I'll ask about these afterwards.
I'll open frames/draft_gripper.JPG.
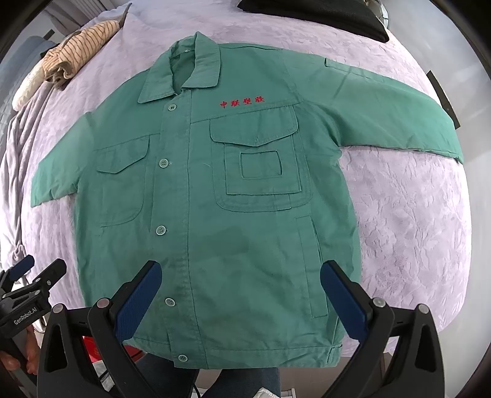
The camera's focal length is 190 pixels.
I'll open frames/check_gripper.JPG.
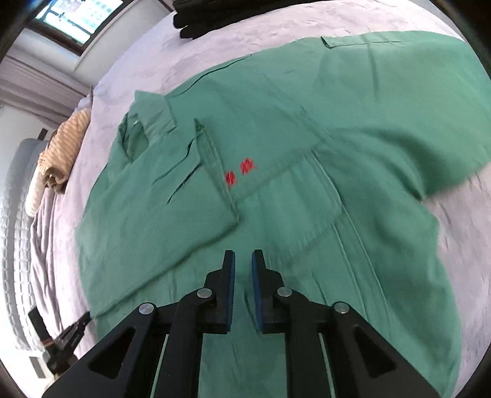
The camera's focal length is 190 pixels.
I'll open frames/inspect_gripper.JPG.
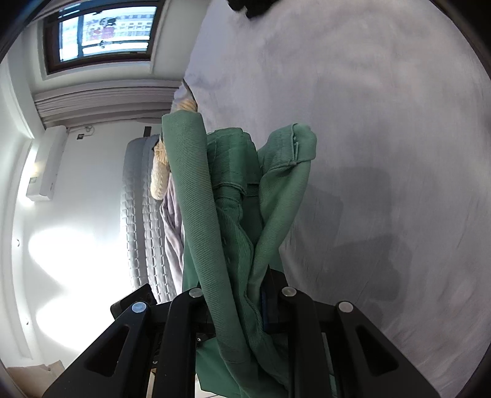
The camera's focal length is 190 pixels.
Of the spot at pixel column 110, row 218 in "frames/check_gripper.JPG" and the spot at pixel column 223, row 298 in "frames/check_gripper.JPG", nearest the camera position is the spot at pixel column 223, row 298 in "frames/check_gripper.JPG".
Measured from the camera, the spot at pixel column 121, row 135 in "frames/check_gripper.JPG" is 25.0 centimeters away.
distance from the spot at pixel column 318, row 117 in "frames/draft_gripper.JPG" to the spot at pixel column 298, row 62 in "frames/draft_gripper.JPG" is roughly 12.8 centimeters
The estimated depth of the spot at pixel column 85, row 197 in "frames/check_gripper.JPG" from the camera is 32.3 centimeters.
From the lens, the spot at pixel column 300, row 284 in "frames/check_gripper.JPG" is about 11.4 centimeters away.
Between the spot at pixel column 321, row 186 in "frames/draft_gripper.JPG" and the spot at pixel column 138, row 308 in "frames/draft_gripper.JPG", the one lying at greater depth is the spot at pixel column 321, row 186 in "frames/draft_gripper.JPG".
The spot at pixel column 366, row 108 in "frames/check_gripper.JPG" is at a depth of 11.5 centimeters.
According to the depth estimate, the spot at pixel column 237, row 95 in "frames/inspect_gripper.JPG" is 35.5 centimeters from the camera.
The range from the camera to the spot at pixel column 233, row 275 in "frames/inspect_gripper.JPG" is 7.8 centimeters.
